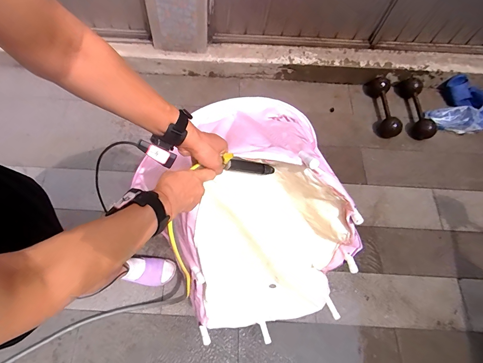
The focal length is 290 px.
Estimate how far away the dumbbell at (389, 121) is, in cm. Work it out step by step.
Edges: (374, 77), (391, 137)
Physical span ≈ 32.3 cm
Span in pixels = √((391 - 374)² + (137 - 77)²) = 62 px
Distance = focal length × physical span / span in pixels = 290 × 32.3 / 62 = 151.1 cm
